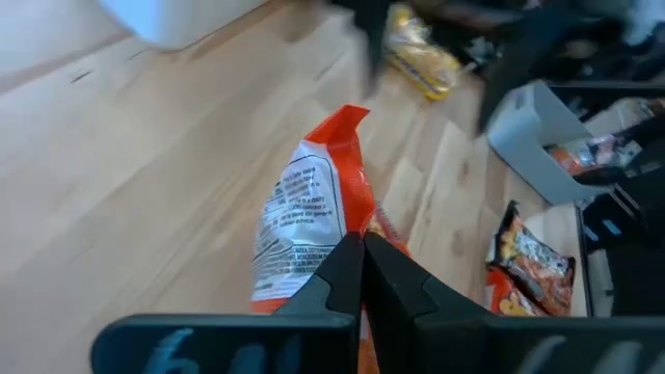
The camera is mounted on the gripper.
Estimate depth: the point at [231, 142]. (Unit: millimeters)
About 282 mm

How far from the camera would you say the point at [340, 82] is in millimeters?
About 401 mm

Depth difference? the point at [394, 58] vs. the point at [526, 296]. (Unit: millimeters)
About 110 mm

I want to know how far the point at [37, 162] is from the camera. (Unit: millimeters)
About 202 mm

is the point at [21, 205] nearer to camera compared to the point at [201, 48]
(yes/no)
Yes

